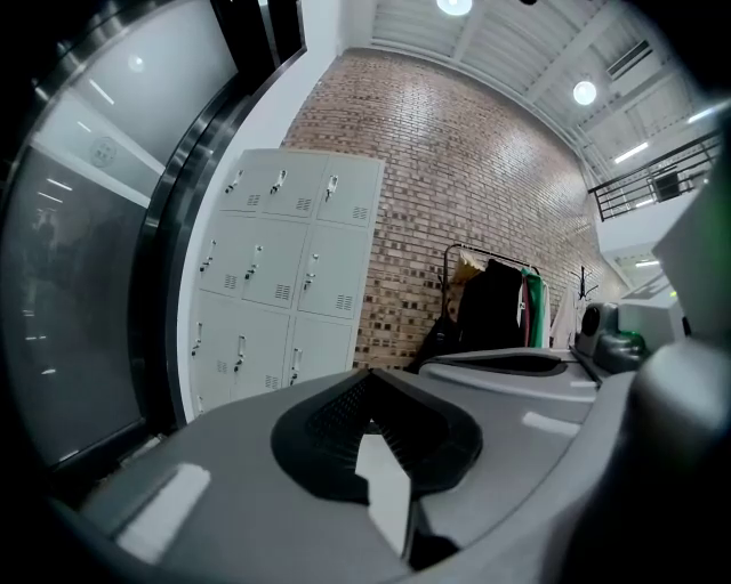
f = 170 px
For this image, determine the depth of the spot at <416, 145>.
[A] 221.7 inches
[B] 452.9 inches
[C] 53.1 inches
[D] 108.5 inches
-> C
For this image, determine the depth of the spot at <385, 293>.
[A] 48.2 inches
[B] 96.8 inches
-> A
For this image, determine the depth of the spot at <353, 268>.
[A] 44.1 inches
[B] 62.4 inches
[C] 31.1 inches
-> C
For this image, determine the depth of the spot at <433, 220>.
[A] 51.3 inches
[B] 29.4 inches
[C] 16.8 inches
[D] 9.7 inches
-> A
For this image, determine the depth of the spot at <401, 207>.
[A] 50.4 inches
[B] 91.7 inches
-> A
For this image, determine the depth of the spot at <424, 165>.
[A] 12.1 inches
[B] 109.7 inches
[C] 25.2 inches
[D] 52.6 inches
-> D
